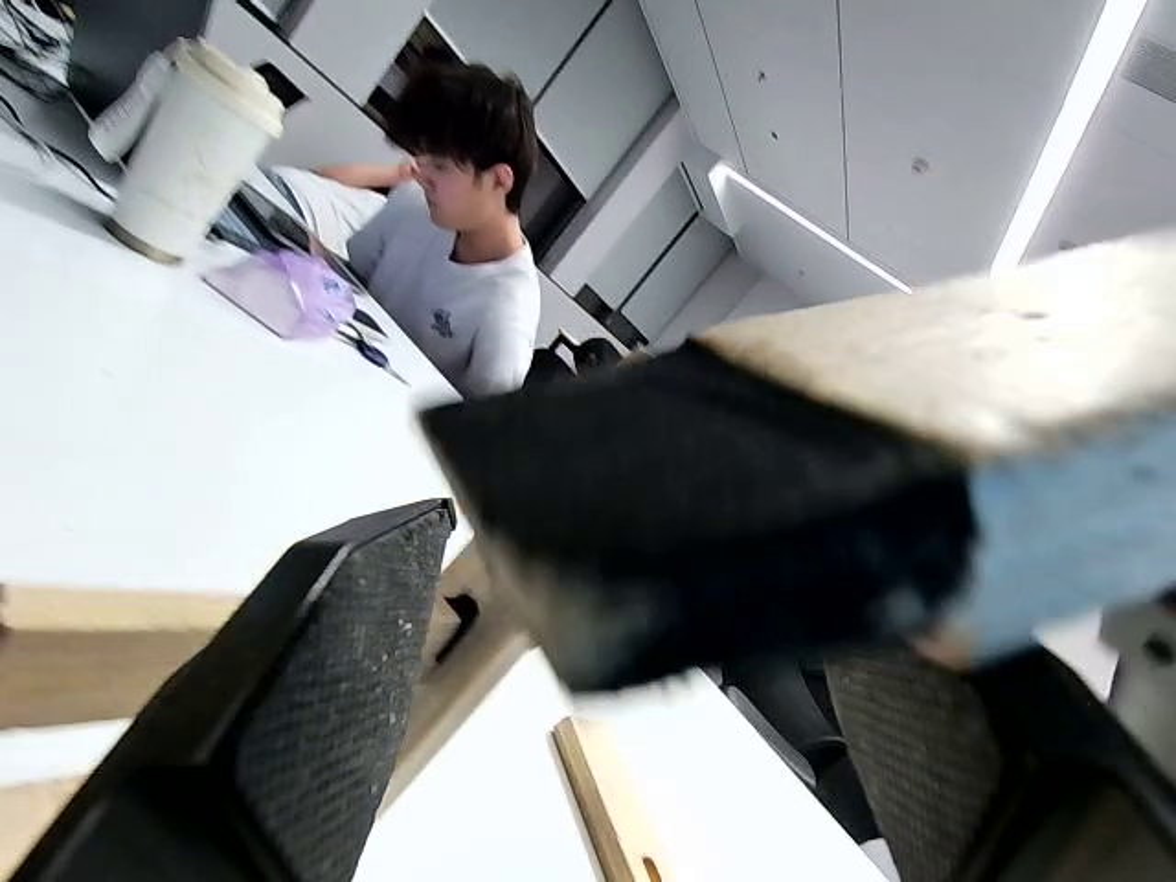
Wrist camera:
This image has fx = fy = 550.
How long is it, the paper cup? The span of the paper cup along its longest direction is 18.5 cm.
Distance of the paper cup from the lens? The paper cup has a depth from the camera of 46.5 cm.
